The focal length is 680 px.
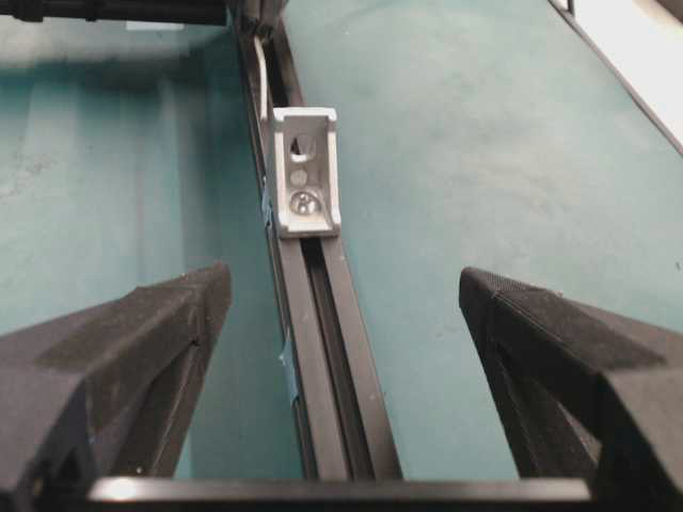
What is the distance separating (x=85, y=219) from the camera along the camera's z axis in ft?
0.808

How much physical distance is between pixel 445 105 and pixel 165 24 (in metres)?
0.150

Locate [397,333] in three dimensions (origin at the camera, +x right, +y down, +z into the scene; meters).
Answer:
(0.023, 0.028, 0.230)

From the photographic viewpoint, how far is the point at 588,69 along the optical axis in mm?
377

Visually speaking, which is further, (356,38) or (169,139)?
(356,38)

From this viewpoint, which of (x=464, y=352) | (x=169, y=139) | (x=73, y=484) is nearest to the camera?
(x=73, y=484)

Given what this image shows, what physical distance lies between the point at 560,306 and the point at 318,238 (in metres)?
0.093

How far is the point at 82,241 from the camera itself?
0.782 ft

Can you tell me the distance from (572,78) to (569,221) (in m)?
0.122

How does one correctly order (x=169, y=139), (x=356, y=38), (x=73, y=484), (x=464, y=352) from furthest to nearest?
(x=356, y=38) > (x=169, y=139) > (x=464, y=352) > (x=73, y=484)

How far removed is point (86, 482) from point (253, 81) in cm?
20.2

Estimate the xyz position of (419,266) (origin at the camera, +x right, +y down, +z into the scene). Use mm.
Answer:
(33, 6, 253)

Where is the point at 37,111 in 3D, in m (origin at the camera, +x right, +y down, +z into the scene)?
(-0.124, -0.059, 0.287)

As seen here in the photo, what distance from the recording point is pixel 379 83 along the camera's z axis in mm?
339

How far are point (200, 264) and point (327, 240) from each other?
0.187 ft

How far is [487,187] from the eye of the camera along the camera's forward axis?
29.2 centimetres

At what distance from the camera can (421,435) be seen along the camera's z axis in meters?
0.203

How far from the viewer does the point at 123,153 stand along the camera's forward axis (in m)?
0.275

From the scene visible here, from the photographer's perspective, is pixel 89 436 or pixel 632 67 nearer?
pixel 89 436

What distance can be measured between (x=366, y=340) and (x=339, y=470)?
38 millimetres

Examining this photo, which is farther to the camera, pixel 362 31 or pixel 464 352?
pixel 362 31

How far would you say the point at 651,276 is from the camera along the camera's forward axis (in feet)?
0.868

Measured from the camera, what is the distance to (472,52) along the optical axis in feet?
1.223
